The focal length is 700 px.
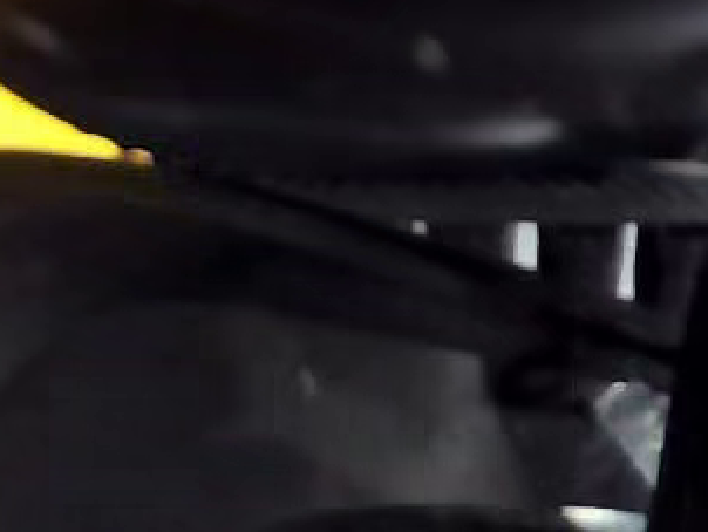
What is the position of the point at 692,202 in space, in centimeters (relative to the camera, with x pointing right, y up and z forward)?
(3.3, 0.7, 6.5)

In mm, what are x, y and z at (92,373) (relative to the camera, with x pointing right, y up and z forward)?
(-33, -15, 103)

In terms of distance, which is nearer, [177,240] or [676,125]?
[676,125]

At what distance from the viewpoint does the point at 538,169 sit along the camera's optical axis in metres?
0.06

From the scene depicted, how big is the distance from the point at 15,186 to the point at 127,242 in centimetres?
1.3

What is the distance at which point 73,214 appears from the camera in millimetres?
95

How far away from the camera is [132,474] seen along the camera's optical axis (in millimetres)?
102

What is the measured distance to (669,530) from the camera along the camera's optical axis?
0.06 metres

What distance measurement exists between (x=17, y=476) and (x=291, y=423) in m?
0.03

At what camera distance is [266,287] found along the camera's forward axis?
0.10m

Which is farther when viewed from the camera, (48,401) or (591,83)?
(48,401)

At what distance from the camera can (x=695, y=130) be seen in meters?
0.05

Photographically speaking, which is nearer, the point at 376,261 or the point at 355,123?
the point at 355,123

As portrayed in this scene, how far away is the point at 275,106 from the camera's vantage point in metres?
0.06

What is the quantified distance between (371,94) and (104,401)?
0.07m

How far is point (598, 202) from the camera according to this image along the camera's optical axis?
2.70 inches

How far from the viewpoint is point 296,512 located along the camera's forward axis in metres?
0.10

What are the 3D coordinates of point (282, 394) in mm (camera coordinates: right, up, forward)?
(-10, -19, 106)

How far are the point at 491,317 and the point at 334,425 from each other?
28 millimetres
